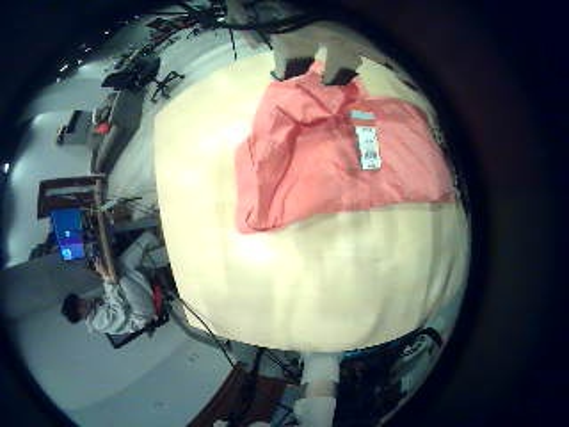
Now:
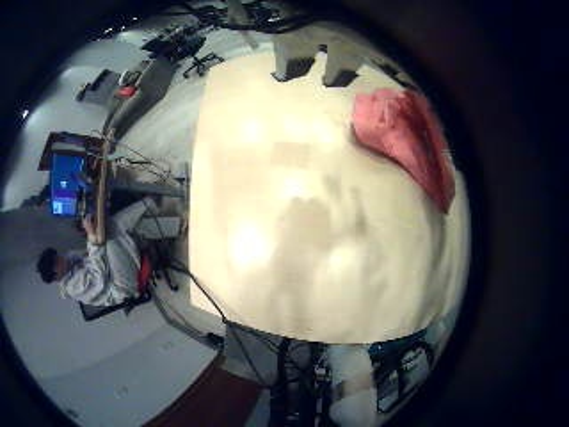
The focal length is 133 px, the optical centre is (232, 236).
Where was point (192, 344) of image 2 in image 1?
[216, 352]
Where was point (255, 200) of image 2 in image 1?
[206, 253]
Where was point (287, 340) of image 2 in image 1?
[263, 347]
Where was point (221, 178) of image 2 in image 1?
[182, 237]
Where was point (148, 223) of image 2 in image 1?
[152, 255]
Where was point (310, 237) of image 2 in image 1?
[248, 277]
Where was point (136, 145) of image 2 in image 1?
[125, 180]
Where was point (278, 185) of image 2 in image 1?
[218, 241]
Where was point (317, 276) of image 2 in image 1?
[262, 304]
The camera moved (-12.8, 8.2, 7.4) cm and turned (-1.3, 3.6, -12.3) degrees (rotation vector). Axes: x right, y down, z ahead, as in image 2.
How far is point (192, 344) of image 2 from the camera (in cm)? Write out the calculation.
In image 1: (216, 352)
Lens distortion: too large to triangulate
Depth ≈ 124.8 cm
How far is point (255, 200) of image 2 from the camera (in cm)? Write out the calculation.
In image 1: (206, 253)
Lens distortion: small
Without the rotation = (206, 253) rotated by (1.3, -3.6, 12.3) degrees = (195, 243)
Shift in x = 195 − 255 = -60 px
Pixels from centre = 195 − 232 = -37 px
Depth = (focal length × move right − pixels from centre × move ahead) / shift = (133 × (-12.8) − (-37) × 7.4) / (-60) = (-1702.4 − (-273.8)) / (-60) = -1428.6 / (-60) = 23.8 cm
